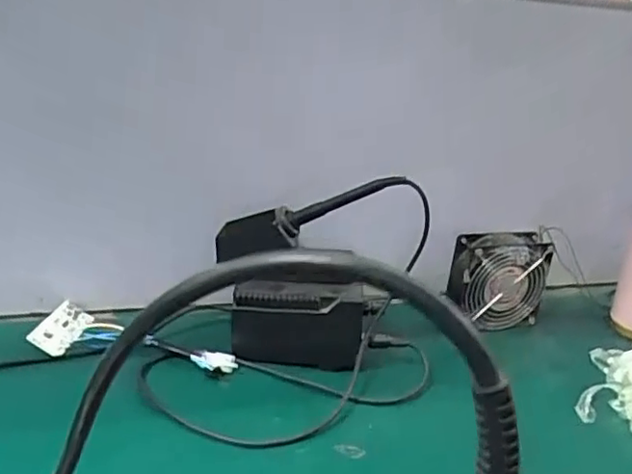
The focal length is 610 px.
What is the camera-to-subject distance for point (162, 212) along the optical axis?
0.630 m

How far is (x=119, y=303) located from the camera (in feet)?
2.475

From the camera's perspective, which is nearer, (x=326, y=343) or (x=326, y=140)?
(x=326, y=140)

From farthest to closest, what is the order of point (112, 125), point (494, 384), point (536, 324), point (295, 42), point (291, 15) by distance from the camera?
point (536, 324) > point (112, 125) > point (295, 42) > point (291, 15) > point (494, 384)

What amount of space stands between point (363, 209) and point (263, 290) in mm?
141

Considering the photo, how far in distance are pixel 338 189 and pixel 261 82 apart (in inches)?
10.33

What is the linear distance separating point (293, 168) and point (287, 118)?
10.2cm

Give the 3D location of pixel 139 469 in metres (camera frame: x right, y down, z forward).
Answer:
(-0.148, 0.195, 0.515)

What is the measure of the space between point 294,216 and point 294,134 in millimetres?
189

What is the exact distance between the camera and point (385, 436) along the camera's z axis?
1.882 ft

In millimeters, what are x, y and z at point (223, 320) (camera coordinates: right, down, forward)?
(-114, 102, 748)

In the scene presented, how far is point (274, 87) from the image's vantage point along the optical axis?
15.89 inches

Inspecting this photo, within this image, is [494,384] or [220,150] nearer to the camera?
[494,384]

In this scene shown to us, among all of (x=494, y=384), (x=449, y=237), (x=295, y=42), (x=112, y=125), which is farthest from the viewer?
(x=449, y=237)

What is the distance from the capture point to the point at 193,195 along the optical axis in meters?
0.601

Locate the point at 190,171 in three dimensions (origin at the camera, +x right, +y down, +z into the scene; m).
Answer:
(-0.115, -0.060, 0.559)

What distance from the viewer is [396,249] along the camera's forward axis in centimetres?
72.8

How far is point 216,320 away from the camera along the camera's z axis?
733 mm

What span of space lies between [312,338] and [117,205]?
0.246 m

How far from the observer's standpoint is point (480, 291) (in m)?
0.752

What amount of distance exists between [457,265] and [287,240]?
0.220 meters

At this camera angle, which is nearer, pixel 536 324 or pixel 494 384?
pixel 494 384

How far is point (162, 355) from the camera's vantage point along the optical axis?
0.657 metres
